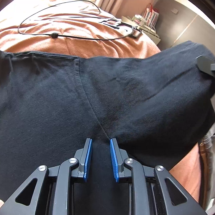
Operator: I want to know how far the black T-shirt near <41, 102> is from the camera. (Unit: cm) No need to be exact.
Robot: 11
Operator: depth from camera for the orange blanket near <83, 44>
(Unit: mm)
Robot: 170
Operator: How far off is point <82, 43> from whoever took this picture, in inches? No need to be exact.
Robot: 7
